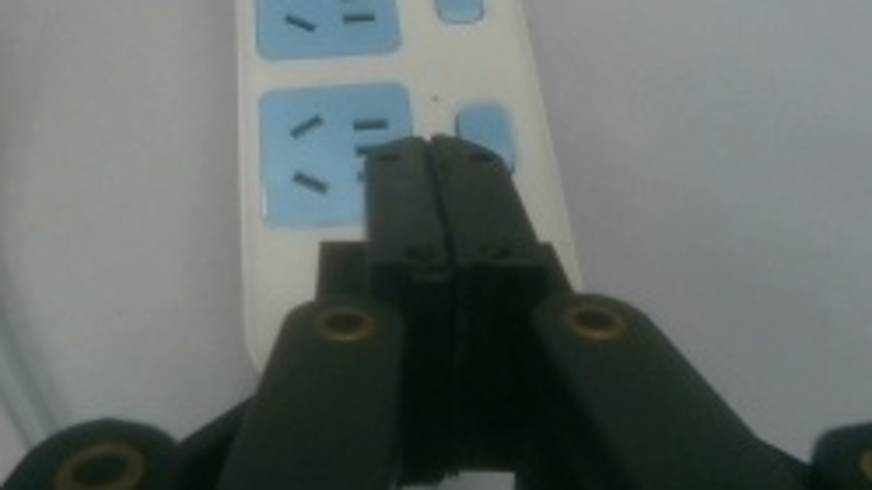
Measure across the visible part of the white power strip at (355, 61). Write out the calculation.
Real span ~ 7.0 cm
Opposite edges: (239, 86), (524, 26)
Span in pixels = sqrt((524 - 239)**2 + (86 - 26)**2) = 291 px
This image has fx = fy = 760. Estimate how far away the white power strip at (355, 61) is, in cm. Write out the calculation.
Distance = focal length * real span / span in pixels = 760 * 7.0 / 291 = 18.3 cm
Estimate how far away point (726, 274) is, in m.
0.187
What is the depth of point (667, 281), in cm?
18.6
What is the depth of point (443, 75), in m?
0.177
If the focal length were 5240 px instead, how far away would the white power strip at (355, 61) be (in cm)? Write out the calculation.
Distance = focal length * real span / span in pixels = 5240 * 7.0 / 291 = 126.0 cm
